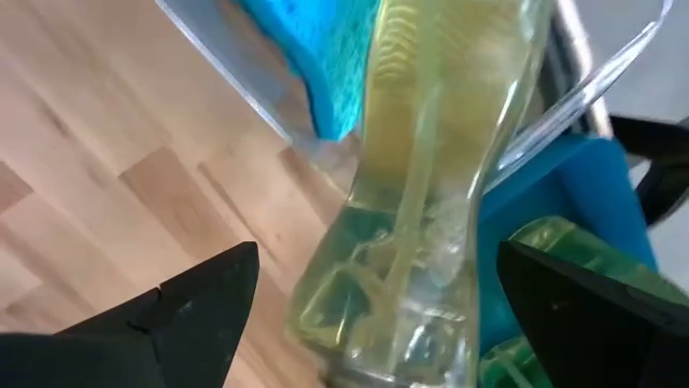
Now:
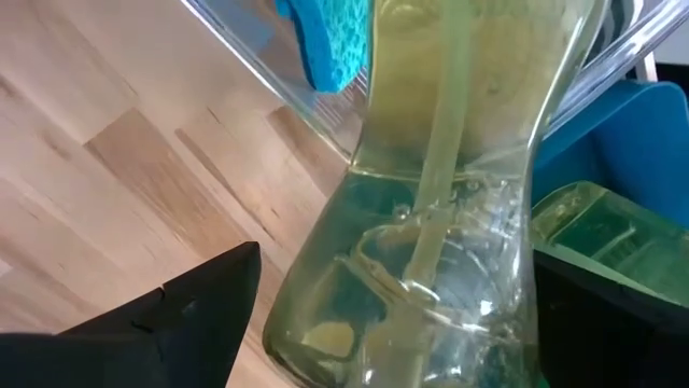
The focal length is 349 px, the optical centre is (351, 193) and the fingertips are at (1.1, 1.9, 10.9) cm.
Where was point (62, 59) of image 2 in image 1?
[109, 105]
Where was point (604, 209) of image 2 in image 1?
[573, 241]
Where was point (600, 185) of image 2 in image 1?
[568, 220]
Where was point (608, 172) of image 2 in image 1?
[576, 211]
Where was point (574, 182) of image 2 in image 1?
[546, 219]
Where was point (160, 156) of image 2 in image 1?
[183, 187]
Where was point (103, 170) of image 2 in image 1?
[133, 198]
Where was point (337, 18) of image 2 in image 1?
[339, 86]
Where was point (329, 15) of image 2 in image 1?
[334, 84]
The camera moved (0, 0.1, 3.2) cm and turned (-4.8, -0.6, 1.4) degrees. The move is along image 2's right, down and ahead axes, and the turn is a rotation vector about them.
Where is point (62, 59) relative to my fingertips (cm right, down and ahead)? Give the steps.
Match in image 1: (109, 105)
Lens distortion: small
Corrected for the turn = (109, 105) rotated by (4.8, 0.6, -1.4) degrees = (106, 80)
Disparity in x = 106 - 62 = 44 px
Pixels from centre = 106 - 351 = -245 px
Depth = (focal length · move right - pixels from centre · move ahead) / disparity = (349 · 0 - (-245) · 3.2) / 44 = (0 - (-784)) / 44 = 784 / 44 = 17.8 cm
Right of the camera ≈ -15.0 cm
Down from the camera ≈ -6.9 cm
From the fingertips = (right, down, depth) - fingertips = (-15.0, -6.9, 17.8) - (1.1, 1.9, 10.9) = (-16.1, -8.8, 6.9) cm
Would closing now pinch that exact spot? no
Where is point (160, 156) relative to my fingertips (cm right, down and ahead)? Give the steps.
Match in image 1: (183, 187)
Lens distortion: small
Corrected for the turn = (183, 187) rotated by (4.8, 0.6, -1.4) degrees = (186, 162)
Disparity in x = 186 - 160 = 26 px
Pixels from centre = 186 - 351 = -165 px
Depth = (focal length · move right - pixels from centre · move ahead) / disparity = (349 · 0 - (-165) · 3.2) / 26 = (0 - (-528)) / 26 = 528 / 26 = 20.3 cm
Right of the camera = (x - centre x) · depth / focal length = (160 - 351) · 20.3 / 349 = -11.1 cm
Down from the camera = (y - centre y) · depth / focal length = (156 - 193) · 20.3 / 349 = -2.2 cm
From the fingertips = (right, down, depth) - fingertips = (-11.1, -2.2, 20.3) - (1.1, 1.9, 10.9) = (-12.2, -4.1, 9.4) cm
Would closing now pinch that exact spot? no
